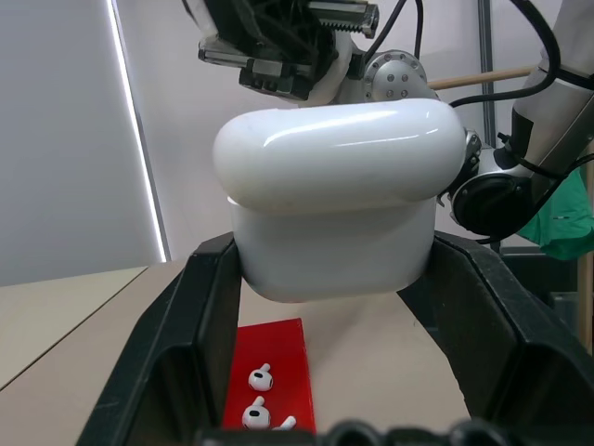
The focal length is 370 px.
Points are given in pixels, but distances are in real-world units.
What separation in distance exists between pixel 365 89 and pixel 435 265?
246 millimetres

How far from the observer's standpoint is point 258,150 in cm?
6.8

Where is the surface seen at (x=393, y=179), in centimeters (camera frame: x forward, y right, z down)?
(7.1, 1.9, -0.9)

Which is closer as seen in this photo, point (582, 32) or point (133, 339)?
point (133, 339)

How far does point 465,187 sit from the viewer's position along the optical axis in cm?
33.3

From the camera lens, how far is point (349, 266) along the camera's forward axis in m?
0.087

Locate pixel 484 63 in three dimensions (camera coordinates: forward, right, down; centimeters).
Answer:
(97.6, 51.0, -43.5)

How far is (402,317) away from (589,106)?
0.740 ft

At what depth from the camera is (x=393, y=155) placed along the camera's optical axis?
0.069 meters

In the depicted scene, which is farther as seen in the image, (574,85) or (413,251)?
(574,85)

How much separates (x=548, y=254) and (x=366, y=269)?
0.930 m

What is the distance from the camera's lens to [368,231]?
0.276ft

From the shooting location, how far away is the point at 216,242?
92 mm

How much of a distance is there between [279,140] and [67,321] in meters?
0.507

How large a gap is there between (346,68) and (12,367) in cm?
42.2

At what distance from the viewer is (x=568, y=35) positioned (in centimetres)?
26.2

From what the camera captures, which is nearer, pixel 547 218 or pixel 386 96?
pixel 386 96

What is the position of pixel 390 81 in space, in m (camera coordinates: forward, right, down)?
(0.297, 0.077, -0.117)

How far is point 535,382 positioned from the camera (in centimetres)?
6.0

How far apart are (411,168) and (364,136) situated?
0.037 ft

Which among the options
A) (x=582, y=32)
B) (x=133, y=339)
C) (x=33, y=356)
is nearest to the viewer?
(x=133, y=339)

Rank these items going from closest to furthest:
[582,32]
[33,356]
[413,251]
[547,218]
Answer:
[413,251], [582,32], [33,356], [547,218]

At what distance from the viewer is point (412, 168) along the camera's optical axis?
7.0cm
